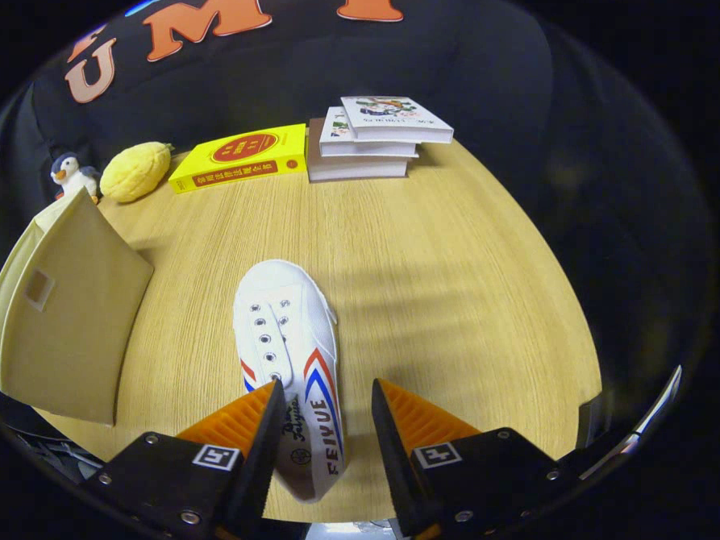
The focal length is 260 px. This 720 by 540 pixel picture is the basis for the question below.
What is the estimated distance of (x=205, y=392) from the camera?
0.19 meters

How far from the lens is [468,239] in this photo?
32.1cm

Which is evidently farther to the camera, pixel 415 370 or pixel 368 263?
pixel 368 263

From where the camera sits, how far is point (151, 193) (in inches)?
16.64

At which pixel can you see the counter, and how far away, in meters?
[439, 276], 0.283 meters

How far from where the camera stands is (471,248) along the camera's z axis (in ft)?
1.02

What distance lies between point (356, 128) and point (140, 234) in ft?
1.35

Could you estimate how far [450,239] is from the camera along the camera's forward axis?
0.32 m

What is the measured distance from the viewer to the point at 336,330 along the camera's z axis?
0.785ft

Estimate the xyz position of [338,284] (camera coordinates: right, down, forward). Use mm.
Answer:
(-23, 18, 275)

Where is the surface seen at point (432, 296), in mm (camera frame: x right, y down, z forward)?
(75, 30, 265)

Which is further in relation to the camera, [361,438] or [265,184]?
[265,184]

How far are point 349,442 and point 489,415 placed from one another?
0.12 metres

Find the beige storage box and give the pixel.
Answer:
(60,316)

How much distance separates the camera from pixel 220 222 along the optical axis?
0.35 meters

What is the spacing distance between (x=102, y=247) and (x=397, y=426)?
327mm

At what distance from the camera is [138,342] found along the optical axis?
0.22 meters

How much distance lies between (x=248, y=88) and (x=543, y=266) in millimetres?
772

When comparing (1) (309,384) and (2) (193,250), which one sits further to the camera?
(2) (193,250)
